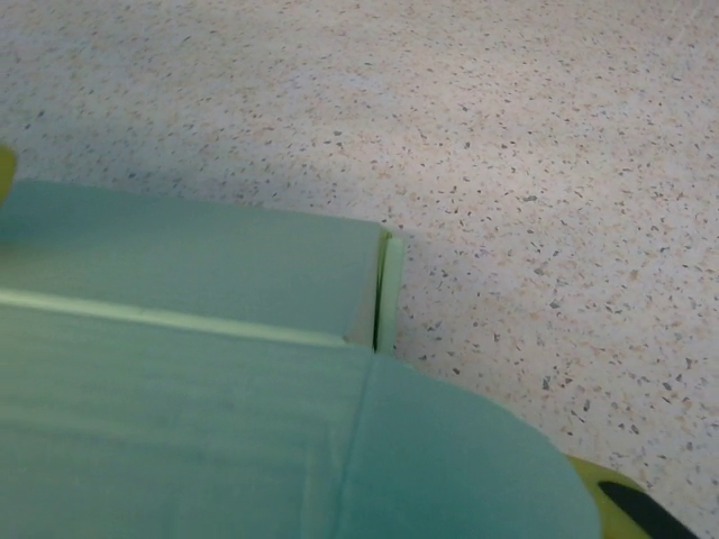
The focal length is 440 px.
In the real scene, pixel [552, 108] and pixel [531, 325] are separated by 150 millimetres, point to point.
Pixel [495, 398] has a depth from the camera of 167 millimetres.
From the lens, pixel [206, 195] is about 219 millimetres away.
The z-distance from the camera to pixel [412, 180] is 227 millimetres.
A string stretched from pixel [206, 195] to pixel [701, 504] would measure 237 millimetres.
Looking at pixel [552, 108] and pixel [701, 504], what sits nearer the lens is pixel [701, 504].
